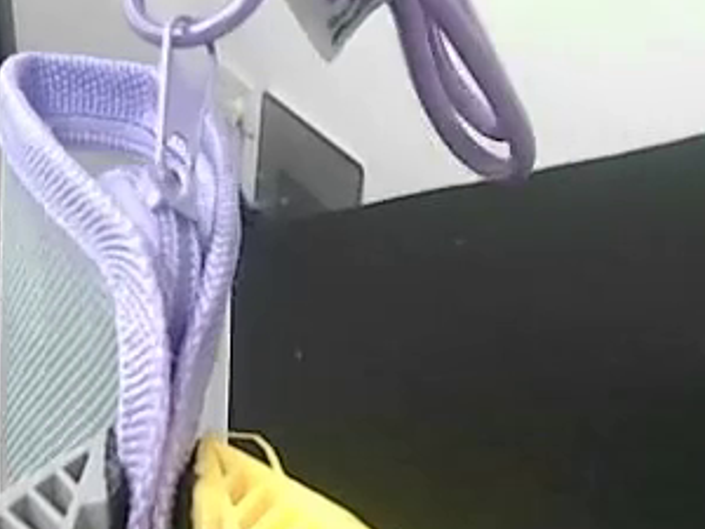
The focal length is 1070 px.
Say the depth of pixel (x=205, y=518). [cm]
Approximately 11.8cm.

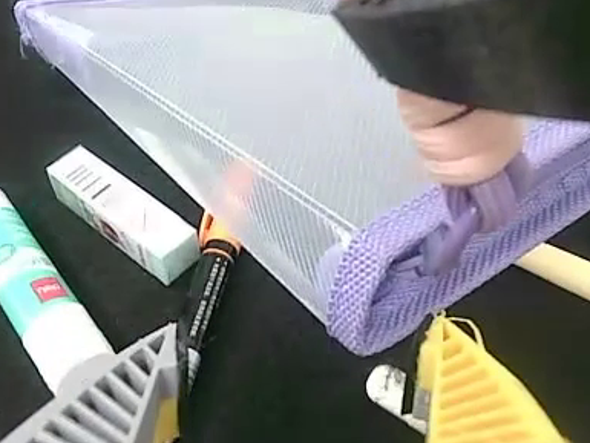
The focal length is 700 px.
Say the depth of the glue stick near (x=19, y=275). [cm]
Approximately 20.4cm.

